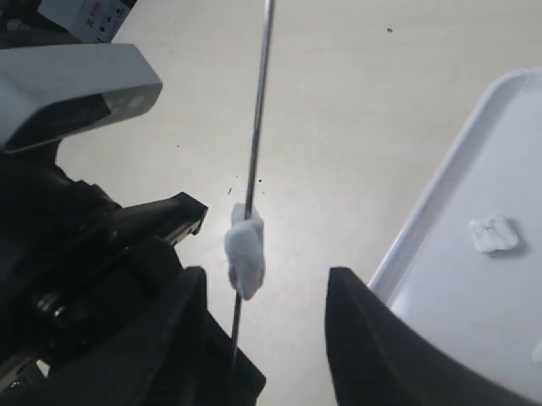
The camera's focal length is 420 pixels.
Find out if the spot at pixel (x=70, y=219) is farther than 0.08 meters from the camera
yep

Tell me how far it is between the spot at pixel (x=398, y=261) and the spot at pixel (x=387, y=351).
Approximately 0.260 meters.

The spot at pixel (x=407, y=339) vs the spot at pixel (x=445, y=201), which is nearer the lens?
It looks like the spot at pixel (x=407, y=339) is nearer.

